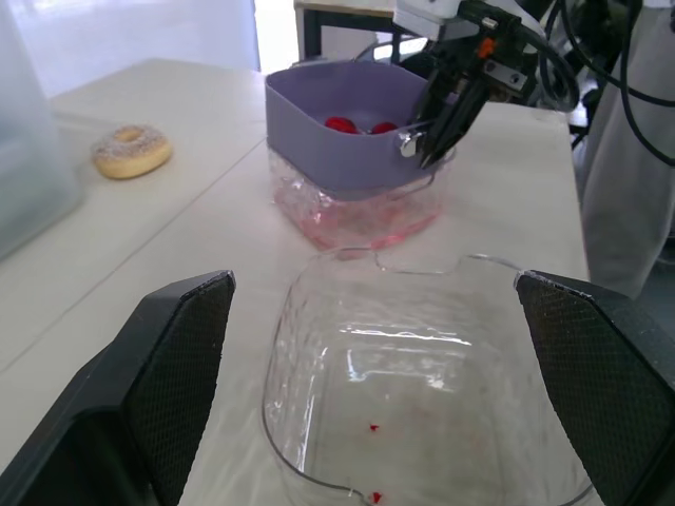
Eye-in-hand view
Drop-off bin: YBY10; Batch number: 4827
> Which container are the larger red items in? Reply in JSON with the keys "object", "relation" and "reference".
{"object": "larger red items", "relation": "in", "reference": "purple container"}
> How far does the camera sit from the basin located at (359, 211), in cm?
33.8
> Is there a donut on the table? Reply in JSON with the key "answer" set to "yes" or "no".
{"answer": "yes"}
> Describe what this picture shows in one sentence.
A gripper's two dark jaws are at either side of a clear plastic container with small red bits in it, while a purple container holding red items, a sugared donut and another robot gripper are seen beyond it on a white table.
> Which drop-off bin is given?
The drop-off bin is YBY10.
> Compute the depth of the point located at (338, 142) in camera coordinates. Give it in cm.
29.6
